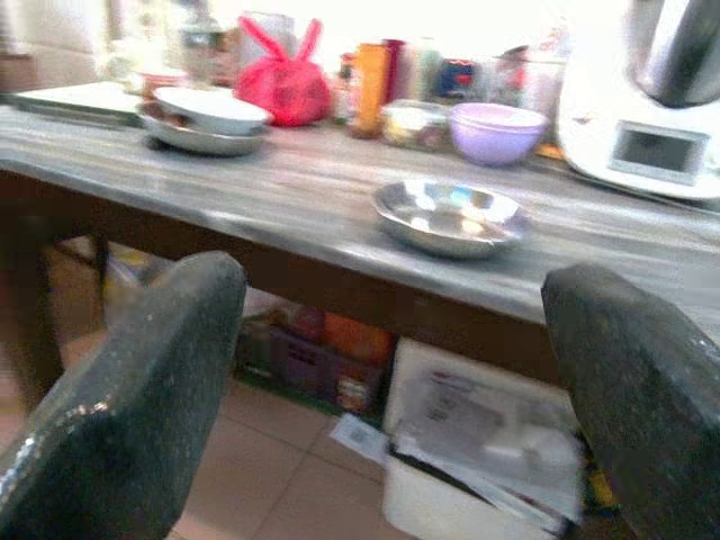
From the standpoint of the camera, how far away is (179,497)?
0.07 meters

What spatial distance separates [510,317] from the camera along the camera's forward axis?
1.229 feet

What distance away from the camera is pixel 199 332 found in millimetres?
73

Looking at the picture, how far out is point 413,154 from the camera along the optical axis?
761 mm

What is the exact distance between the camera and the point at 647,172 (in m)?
0.66

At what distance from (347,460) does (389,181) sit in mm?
744

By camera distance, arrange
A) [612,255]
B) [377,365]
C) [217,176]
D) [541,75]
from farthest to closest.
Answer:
[377,365] → [541,75] → [217,176] → [612,255]

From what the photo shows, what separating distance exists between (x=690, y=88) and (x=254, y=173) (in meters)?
0.63

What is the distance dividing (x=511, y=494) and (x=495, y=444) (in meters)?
0.09

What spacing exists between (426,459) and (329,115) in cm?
66.4

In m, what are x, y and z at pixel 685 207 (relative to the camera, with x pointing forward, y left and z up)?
(0.651, -0.464, 0.084)

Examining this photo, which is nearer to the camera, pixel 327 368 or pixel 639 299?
pixel 639 299

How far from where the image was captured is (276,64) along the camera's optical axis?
819mm

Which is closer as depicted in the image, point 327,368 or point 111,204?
point 111,204

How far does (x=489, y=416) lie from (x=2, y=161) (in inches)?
33.76

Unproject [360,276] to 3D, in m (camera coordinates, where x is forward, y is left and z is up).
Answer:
(0.412, 0.000, -0.009)

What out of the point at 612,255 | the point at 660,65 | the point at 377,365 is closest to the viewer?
the point at 612,255

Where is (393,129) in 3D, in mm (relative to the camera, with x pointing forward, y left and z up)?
(777, -55, 232)

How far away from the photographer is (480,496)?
77.8cm

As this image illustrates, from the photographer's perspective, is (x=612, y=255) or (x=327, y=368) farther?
(x=327, y=368)

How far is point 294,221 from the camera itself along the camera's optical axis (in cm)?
45.2

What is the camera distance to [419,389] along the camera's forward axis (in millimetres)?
929

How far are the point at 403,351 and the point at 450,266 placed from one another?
63.4cm
